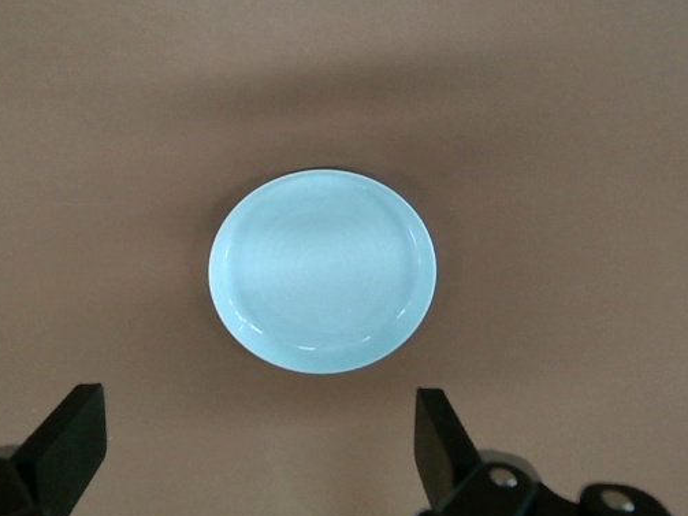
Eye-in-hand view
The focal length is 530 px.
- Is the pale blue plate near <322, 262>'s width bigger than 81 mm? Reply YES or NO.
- YES
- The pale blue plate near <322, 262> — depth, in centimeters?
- 43.9 cm
